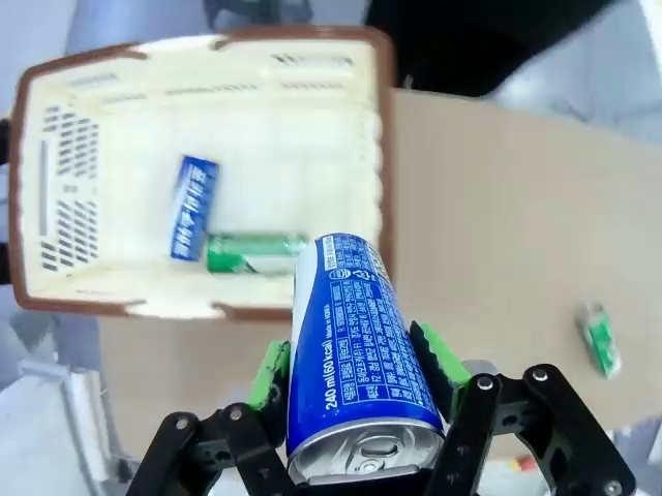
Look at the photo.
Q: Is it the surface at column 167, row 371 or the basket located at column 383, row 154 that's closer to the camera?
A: The basket located at column 383, row 154.
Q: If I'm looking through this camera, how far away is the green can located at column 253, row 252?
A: 452 millimeters.
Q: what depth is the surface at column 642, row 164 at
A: 520 millimeters.
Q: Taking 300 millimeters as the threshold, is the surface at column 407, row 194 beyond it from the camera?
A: Yes.
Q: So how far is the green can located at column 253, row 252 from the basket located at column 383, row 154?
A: 221 millimeters.
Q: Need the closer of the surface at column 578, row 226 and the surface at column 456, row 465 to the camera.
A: The surface at column 456, row 465.
